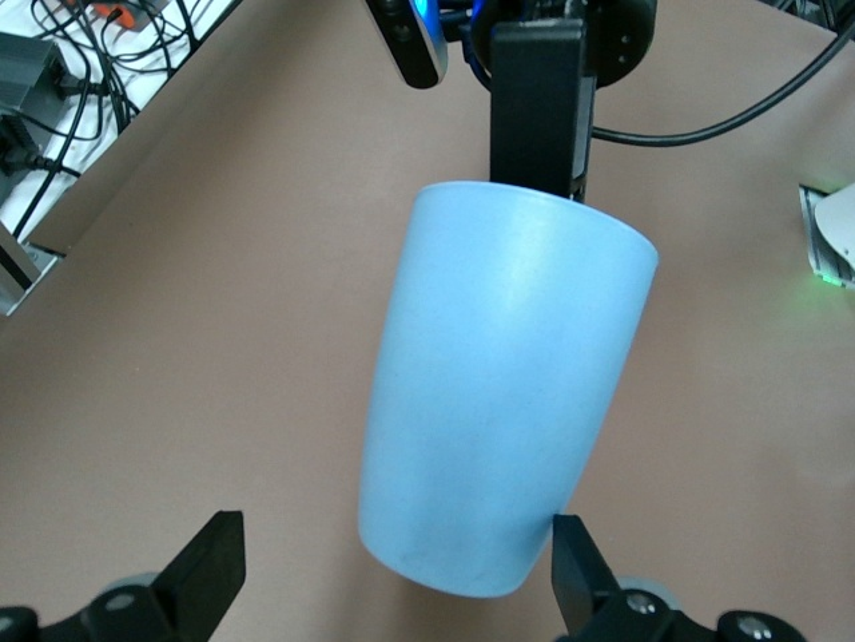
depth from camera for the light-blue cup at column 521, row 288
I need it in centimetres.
I'd estimate 13 centimetres.
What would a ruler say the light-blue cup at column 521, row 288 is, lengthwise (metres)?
Somewhere around 0.11 metres.
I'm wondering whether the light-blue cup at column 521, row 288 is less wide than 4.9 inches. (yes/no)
Yes.
